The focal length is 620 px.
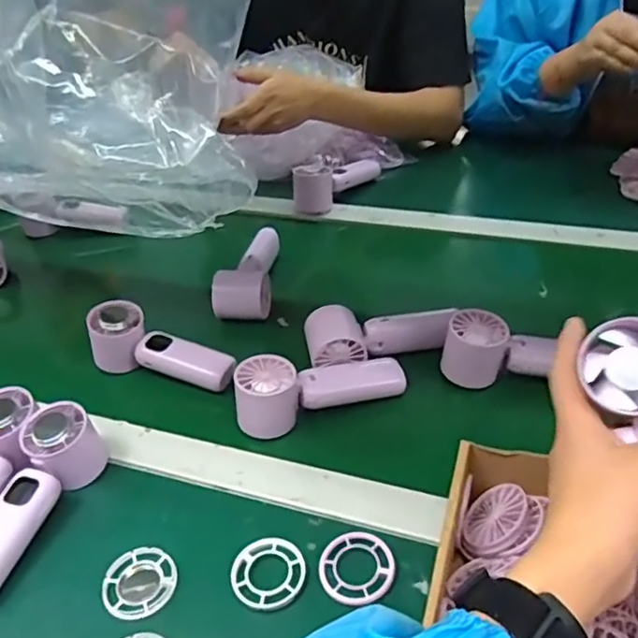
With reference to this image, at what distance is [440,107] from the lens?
959 millimetres

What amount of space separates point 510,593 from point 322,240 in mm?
1002

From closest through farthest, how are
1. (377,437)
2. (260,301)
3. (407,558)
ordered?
(407,558) < (377,437) < (260,301)

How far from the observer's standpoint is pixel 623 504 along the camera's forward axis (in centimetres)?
30.6

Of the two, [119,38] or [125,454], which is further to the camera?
[125,454]

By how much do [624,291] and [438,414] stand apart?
1.511 ft

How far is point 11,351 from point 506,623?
735 mm

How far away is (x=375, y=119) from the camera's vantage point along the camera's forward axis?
3.133ft

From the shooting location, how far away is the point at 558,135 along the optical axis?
1.00 m

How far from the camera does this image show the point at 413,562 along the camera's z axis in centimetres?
44.3

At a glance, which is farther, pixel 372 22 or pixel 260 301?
pixel 372 22

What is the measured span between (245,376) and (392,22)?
722 mm

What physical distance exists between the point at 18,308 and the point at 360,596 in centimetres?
61.9

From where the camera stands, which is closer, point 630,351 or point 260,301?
point 630,351

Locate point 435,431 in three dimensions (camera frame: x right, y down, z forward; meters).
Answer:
(0.111, 0.107, 0.592)

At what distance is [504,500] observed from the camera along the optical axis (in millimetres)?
431

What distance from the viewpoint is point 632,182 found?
33.07 inches

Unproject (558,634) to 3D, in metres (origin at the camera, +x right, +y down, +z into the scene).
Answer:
(0.106, 0.140, 0.275)

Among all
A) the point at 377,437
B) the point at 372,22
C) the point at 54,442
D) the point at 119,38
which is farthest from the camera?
the point at 372,22

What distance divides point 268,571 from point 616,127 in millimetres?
843

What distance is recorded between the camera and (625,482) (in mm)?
312

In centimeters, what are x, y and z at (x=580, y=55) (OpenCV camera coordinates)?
(33.9, -34.2, 80.6)

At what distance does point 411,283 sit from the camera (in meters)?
1.24
